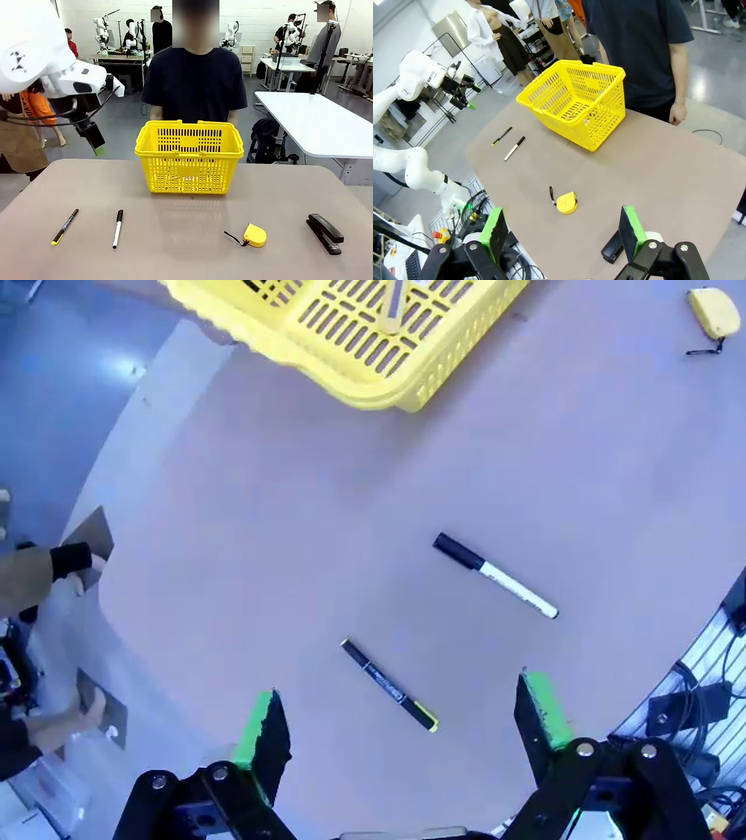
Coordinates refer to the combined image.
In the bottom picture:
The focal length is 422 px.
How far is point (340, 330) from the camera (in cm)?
39.0
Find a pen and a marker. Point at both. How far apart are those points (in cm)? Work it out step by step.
Pen: at (388, 686), depth ≈ 41.8 cm
Marker: at (494, 577), depth ≈ 38.6 cm
Gap in the image plane ≈ 15.0 cm
Depth gap = 41.8 - 38.6 = 3.2 cm
Total distance = √(gap in the image plane² + depth gap²) = √(15.0² + 3.2²) = 15.3 cm
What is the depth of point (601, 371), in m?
0.344
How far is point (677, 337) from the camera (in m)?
0.315
